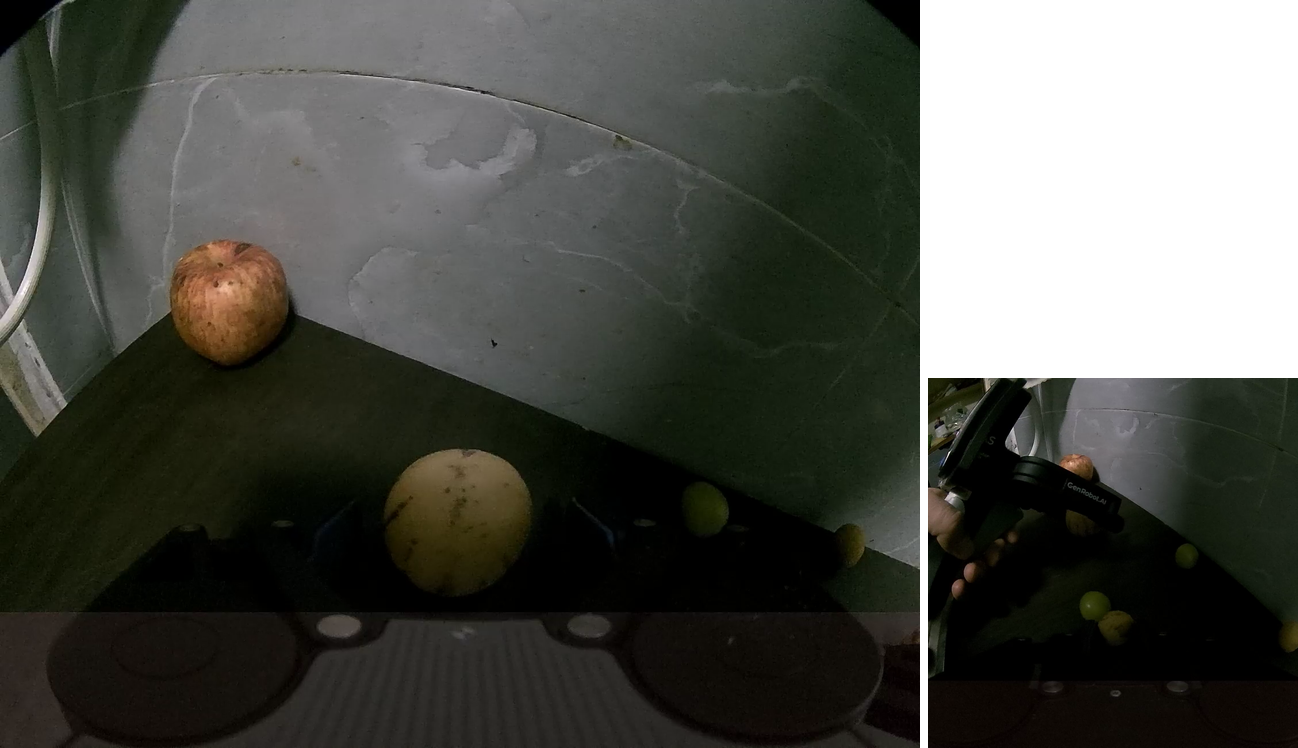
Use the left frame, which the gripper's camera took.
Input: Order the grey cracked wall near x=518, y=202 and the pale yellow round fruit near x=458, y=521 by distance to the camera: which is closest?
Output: the pale yellow round fruit
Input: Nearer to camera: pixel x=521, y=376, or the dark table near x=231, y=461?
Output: the dark table near x=231, y=461
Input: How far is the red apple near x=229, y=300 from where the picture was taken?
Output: 17 cm
